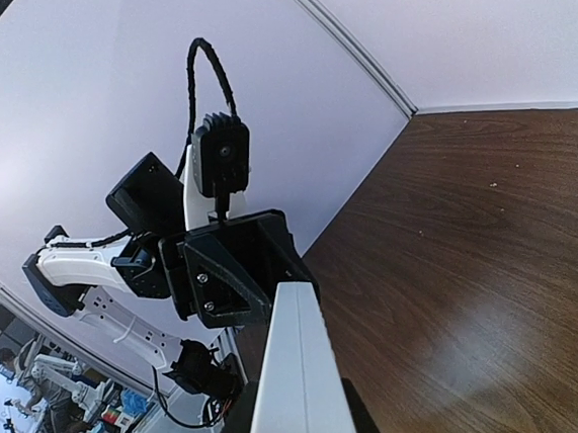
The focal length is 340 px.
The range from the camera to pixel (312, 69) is 76 centimeters.
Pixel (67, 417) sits 257 centimeters from the camera.
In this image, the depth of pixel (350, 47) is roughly 77 centimeters.
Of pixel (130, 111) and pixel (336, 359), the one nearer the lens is pixel (336, 359).
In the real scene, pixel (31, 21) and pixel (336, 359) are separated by 94 centimeters, point to point.
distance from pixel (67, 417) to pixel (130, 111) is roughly 353 centimeters
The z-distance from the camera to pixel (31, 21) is 54 centimeters.
